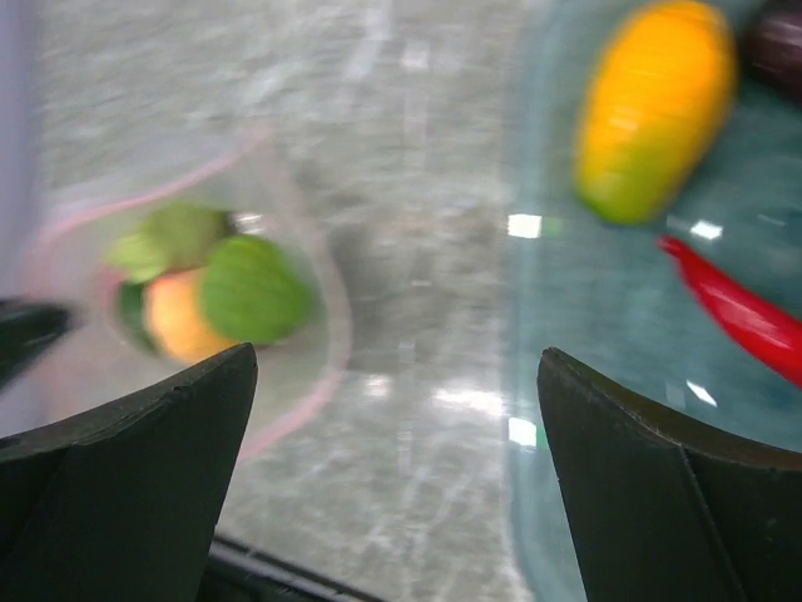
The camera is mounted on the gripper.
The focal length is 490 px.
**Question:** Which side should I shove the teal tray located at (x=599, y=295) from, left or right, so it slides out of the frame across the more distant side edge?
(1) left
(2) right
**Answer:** 2

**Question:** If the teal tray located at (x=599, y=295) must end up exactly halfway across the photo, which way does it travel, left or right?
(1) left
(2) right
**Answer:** 1

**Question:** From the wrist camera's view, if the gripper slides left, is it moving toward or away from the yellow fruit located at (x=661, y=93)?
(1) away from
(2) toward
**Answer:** 1

